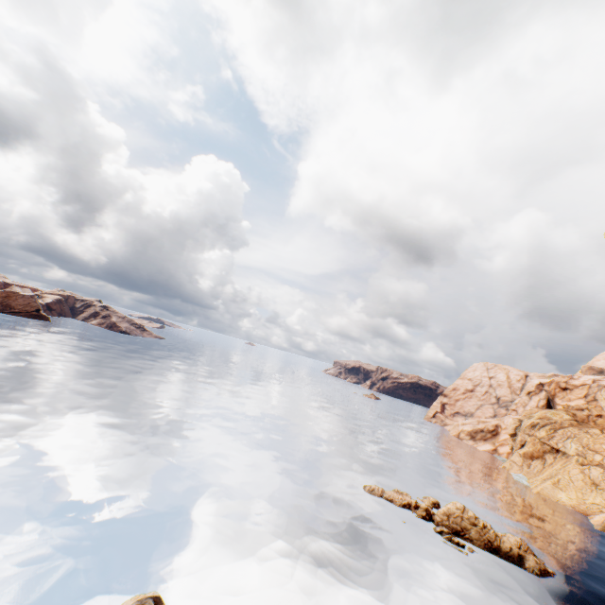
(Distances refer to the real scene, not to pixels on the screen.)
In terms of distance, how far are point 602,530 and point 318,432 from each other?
140ft

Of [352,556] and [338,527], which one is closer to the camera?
[352,556]

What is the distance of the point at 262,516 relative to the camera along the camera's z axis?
24516mm

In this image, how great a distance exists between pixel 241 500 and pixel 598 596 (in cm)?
3215

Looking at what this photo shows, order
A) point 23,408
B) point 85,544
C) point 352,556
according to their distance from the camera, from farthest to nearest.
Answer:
point 23,408, point 352,556, point 85,544

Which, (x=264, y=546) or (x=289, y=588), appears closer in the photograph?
(x=289, y=588)

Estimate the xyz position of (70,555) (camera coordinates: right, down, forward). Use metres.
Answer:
(-12.49, 13.61, 16.28)

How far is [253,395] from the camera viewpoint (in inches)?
2835

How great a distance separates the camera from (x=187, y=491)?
25.2 meters

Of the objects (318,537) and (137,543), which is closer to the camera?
(137,543)

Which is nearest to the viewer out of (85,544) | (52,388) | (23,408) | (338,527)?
(85,544)

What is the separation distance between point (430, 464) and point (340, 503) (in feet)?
102

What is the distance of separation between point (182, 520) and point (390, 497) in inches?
912

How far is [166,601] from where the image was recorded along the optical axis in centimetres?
1512

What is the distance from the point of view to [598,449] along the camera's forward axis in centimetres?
5731

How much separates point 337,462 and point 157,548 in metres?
28.1

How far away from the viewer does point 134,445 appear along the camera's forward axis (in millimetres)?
30703

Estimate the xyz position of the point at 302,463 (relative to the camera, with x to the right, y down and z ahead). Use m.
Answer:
(-0.06, 20.21, 37.94)

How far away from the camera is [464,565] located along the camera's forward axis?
2533 cm

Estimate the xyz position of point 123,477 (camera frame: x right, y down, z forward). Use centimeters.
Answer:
(-1462, 1431, 2469)

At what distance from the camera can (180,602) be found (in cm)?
1527

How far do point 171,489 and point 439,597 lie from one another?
21126 millimetres

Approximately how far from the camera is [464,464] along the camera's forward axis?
198 ft
